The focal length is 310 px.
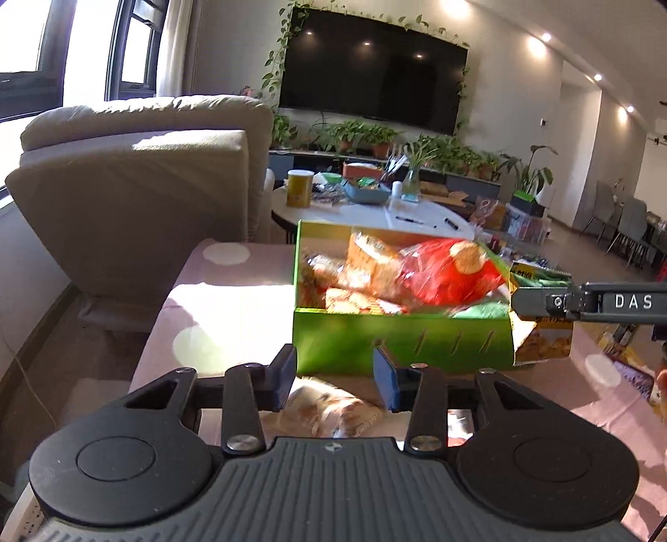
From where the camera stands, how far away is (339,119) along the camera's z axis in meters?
2.372

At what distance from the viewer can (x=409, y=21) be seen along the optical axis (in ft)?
6.404

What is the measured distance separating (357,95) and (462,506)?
2716 mm

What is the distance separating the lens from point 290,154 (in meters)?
2.250

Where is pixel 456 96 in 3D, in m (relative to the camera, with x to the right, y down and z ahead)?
(1.128, -1.686, 2.355)

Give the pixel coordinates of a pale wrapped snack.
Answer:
(334, 411)

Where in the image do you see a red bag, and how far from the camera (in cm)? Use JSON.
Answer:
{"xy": [442, 271], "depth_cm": 32.0}

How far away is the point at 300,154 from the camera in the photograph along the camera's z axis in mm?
2270

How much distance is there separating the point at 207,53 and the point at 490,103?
8.601 feet

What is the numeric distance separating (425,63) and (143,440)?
297.1 centimetres

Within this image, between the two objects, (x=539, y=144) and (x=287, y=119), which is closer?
(x=287, y=119)

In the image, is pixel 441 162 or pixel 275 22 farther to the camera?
pixel 441 162

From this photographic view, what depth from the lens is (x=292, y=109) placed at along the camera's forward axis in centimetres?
225.0

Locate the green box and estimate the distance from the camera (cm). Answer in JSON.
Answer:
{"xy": [400, 344], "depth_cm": 25.7}

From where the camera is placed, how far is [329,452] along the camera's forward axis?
0.190ft

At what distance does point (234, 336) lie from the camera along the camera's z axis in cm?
29.5

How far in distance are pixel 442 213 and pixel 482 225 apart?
1620 mm

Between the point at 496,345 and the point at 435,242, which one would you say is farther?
the point at 435,242

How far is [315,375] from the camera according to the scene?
10.47 inches

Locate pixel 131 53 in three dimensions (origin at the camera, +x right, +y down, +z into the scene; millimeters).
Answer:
(-1297, -1454, 1287)
